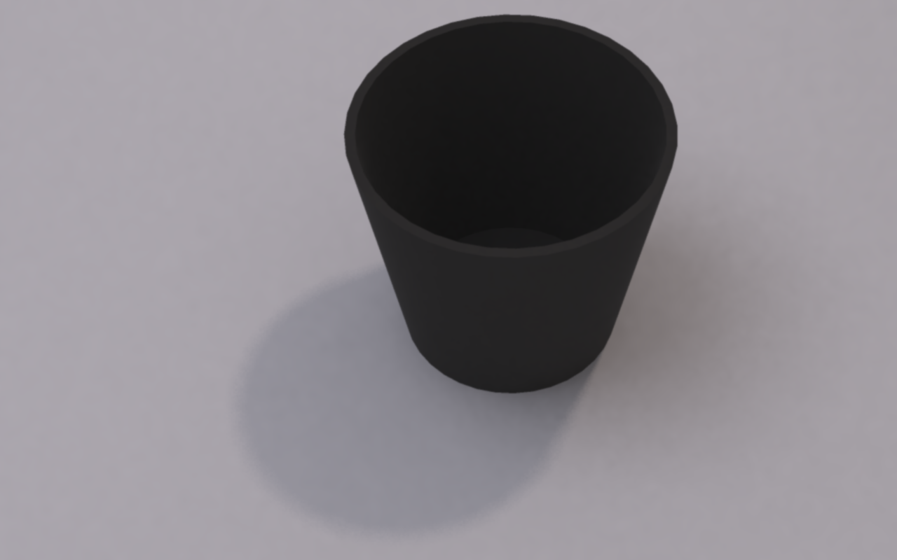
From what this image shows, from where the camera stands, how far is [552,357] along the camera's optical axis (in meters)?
0.559

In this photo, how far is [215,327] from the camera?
0.593 meters

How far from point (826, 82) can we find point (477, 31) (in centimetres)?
14.7

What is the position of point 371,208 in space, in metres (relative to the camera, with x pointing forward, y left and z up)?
(0.524, 0.021, 0.019)

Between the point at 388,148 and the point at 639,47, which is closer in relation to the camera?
the point at 388,148

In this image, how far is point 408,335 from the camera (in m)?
0.590

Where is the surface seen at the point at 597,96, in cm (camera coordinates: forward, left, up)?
(56.6, -4.3, 5.3)

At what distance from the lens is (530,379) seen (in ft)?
1.865

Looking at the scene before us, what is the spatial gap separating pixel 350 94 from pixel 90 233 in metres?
0.099

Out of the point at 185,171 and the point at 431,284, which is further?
the point at 185,171

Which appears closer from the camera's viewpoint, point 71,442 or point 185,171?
point 71,442

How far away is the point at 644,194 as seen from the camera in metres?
0.518

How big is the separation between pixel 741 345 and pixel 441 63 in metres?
0.122

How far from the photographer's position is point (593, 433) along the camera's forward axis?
566 mm

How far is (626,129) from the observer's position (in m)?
0.562

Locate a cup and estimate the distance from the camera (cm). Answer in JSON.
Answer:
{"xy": [511, 178], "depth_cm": 59.7}

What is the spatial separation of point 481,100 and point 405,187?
34 mm

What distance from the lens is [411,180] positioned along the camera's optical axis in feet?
1.900
